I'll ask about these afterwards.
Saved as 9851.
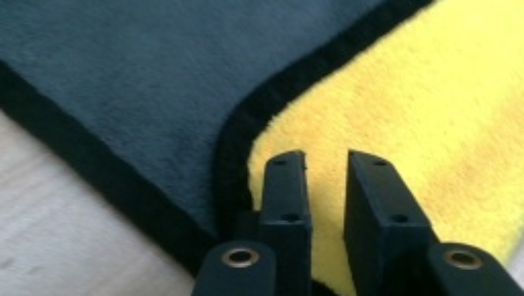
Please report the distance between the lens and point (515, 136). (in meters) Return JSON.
{"value_m": 0.14}
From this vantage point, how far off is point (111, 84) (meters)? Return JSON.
{"value_m": 0.12}
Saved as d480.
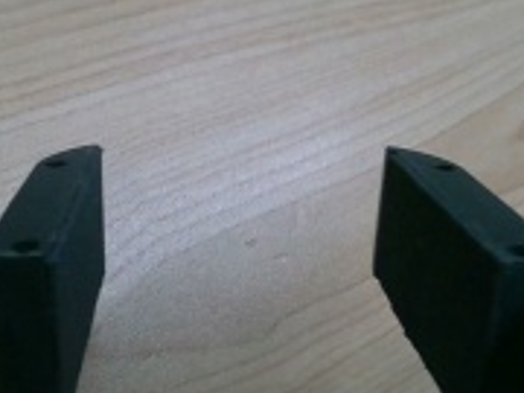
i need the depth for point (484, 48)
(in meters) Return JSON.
{"value_m": 0.20}
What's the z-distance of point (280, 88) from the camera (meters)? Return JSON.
{"value_m": 0.16}
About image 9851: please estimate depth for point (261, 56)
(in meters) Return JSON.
{"value_m": 0.14}
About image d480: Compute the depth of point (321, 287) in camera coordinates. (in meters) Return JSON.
{"value_m": 0.14}
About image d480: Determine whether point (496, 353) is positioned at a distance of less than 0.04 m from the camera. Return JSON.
{"value": false}
